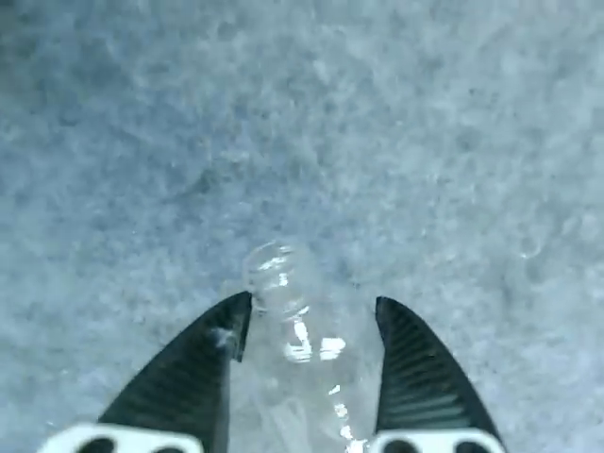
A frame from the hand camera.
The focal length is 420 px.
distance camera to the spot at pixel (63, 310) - 6 inches.
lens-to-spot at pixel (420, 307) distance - 6 inches.
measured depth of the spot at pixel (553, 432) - 6 inches.
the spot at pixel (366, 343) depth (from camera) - 6 inches.
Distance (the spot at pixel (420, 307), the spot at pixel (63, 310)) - 5 inches.
